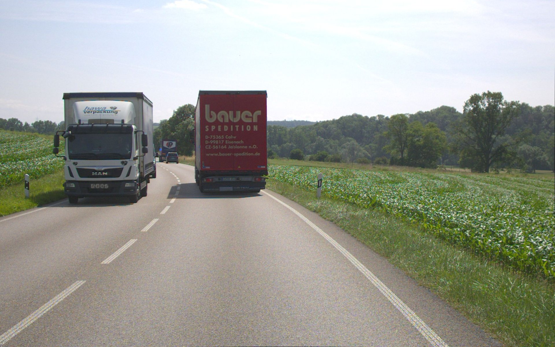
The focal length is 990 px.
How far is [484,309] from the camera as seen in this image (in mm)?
9571

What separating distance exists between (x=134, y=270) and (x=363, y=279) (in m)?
3.08

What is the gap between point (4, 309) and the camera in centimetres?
993

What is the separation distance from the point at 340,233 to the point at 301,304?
29.8 ft

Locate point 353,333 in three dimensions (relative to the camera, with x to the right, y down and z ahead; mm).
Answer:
(669, 1404, 8550)

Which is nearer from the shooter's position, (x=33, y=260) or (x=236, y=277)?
(x=236, y=277)

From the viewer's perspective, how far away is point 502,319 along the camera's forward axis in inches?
355

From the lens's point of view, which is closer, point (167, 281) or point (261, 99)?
point (167, 281)

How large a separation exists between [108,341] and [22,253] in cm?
763

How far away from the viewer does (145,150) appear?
105 ft

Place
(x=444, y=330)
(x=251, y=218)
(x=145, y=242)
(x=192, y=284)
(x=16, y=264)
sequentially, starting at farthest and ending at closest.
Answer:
(x=251, y=218)
(x=145, y=242)
(x=16, y=264)
(x=192, y=284)
(x=444, y=330)

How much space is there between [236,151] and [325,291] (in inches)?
1002

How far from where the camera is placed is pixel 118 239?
708 inches

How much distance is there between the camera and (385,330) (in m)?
8.70

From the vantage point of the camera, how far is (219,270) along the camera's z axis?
1320cm

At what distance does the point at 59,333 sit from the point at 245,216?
1589cm

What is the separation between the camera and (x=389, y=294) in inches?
431

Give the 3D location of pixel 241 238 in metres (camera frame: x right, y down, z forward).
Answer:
(-0.63, 1.25, 18.19)

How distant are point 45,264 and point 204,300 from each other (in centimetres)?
449

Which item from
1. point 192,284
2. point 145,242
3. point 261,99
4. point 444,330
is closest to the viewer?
point 444,330

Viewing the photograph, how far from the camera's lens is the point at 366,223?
1971 centimetres

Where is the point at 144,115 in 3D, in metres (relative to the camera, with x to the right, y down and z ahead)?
(-4.37, -1.82, 33.10)

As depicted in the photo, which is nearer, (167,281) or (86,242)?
(167,281)
